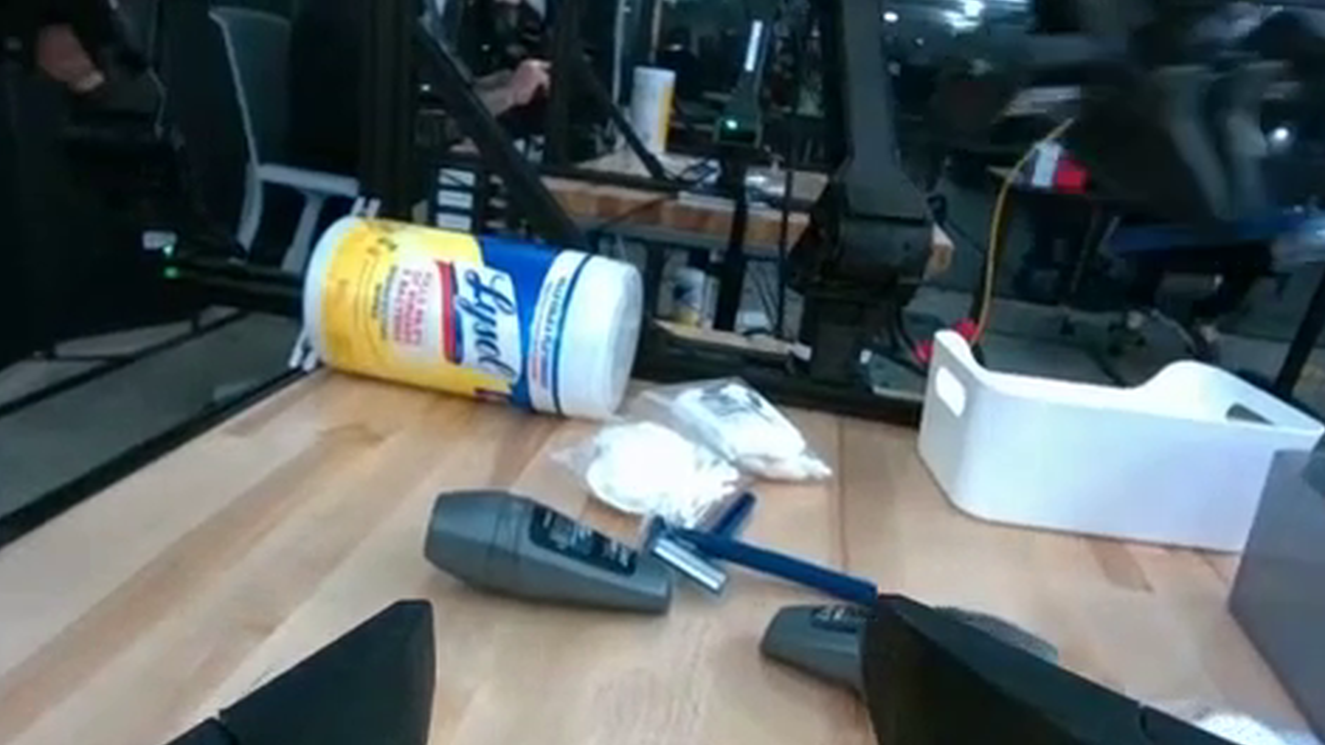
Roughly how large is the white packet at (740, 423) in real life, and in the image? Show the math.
Real size ~ 10.9 cm
Endpoints: (675, 388), (831, 473)
Size in pixels = sqrt((831 - 675)**2 + (473 - 388)**2) = 178 px
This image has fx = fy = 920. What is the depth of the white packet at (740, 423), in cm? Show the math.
Depth = focal length * real size / size in pixels = 920 * 10.9 / 178 = 56.3 cm
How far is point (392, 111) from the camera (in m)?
0.678
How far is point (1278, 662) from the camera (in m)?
0.412
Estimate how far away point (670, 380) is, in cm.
71.2
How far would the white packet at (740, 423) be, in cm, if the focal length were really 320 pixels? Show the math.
Depth = focal length * real size / size in pixels = 320 * 10.9 / 178 = 19.6 cm
